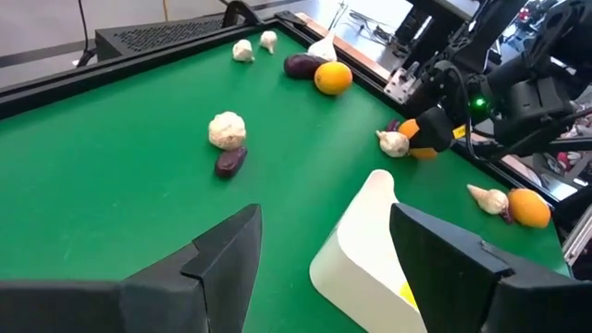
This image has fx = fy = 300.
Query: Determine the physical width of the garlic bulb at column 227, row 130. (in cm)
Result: 4.3 cm.
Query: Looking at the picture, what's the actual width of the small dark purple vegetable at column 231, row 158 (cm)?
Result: 2.6 cm.
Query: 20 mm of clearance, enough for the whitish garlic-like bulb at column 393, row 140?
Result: No.
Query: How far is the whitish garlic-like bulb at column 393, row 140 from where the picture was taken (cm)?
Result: 49.5 cm.
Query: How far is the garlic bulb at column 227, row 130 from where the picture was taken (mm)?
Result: 353 mm.
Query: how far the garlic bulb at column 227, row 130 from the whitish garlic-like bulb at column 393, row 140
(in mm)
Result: 280 mm.
